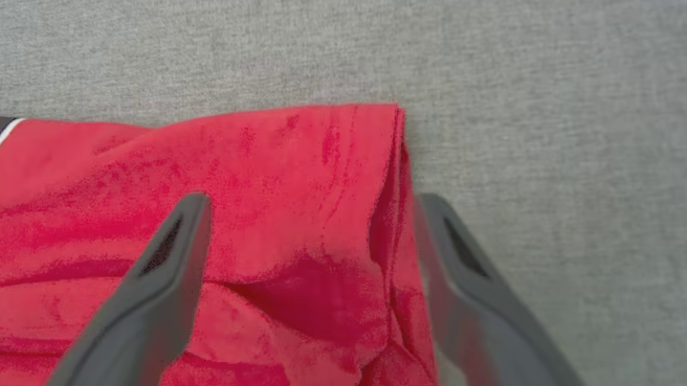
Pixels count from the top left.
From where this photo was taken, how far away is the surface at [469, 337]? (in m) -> Roughly 0.082 m.
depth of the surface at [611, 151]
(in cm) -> Roughly 16.2 cm.
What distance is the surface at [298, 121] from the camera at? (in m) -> Roughly 0.155 m.
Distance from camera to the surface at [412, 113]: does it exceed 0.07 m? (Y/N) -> Y.
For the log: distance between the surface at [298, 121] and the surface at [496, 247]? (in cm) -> Roughly 7.2 cm.
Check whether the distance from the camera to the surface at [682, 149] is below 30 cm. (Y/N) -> Y.
